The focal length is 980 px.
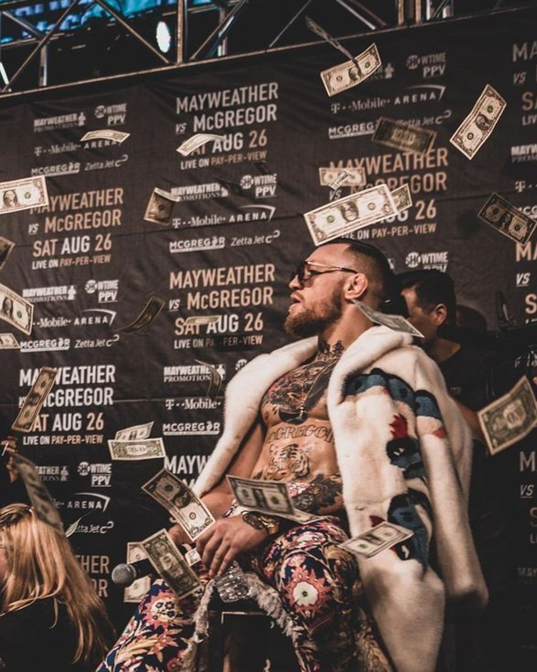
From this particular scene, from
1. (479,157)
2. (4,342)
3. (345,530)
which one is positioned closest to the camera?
(345,530)

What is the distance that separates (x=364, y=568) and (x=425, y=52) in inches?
80.4

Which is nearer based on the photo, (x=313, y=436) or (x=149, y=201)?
(x=313, y=436)

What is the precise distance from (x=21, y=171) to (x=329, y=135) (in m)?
1.46

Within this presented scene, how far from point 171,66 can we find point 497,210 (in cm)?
157

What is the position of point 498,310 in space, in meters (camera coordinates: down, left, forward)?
(-0.08, -0.76, 3.24)

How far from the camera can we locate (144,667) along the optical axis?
270cm

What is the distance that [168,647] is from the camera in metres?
2.77

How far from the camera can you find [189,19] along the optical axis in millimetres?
4975

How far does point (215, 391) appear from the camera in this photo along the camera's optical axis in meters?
3.83

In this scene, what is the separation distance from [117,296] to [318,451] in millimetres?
1460

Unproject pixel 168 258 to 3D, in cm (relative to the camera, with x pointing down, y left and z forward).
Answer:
(-32, 41, 405)

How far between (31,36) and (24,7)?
778 millimetres

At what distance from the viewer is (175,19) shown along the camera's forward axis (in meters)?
4.56

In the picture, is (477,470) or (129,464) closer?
(477,470)

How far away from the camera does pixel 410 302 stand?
3536 mm

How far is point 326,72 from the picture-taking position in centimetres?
388

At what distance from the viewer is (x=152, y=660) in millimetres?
2722

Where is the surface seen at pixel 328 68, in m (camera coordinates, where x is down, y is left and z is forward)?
(-1.06, -0.24, 3.92)

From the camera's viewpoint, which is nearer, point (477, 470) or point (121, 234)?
point (477, 470)

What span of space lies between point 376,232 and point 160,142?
1064mm

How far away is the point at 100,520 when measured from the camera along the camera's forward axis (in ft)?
13.0

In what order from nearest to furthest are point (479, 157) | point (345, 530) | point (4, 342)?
point (345, 530)
point (479, 157)
point (4, 342)
